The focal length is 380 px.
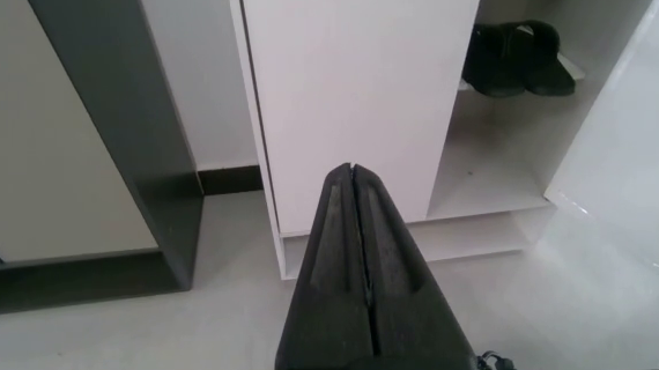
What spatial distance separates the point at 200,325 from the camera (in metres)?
0.645

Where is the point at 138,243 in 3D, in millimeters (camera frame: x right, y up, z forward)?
(-299, -91, 578)

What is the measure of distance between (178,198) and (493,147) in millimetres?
614

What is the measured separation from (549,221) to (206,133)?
27.07 inches

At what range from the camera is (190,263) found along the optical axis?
70.0 centimetres

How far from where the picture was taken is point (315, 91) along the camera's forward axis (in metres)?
0.448

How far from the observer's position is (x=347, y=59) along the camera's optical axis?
0.428 metres

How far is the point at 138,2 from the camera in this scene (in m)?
0.595

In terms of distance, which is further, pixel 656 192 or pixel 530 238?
pixel 530 238

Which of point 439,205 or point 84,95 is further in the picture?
point 439,205

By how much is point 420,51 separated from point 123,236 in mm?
494

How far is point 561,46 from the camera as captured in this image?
1.956 feet

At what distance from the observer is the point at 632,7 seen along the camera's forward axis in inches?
18.91

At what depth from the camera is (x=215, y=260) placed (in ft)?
2.426

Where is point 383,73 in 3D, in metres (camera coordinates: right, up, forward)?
(0.063, 0.130, 0.445)

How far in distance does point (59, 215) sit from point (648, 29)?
2.631 feet

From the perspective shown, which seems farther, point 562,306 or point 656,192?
point 562,306

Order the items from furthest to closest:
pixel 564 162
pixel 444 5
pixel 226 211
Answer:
pixel 226 211, pixel 564 162, pixel 444 5

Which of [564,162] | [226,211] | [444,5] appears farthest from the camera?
[226,211]

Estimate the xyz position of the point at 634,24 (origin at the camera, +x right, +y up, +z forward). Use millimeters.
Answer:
(382, 201, 481)

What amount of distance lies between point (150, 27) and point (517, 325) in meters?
0.806

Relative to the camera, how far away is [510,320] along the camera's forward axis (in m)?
0.652

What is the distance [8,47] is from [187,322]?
47.7cm
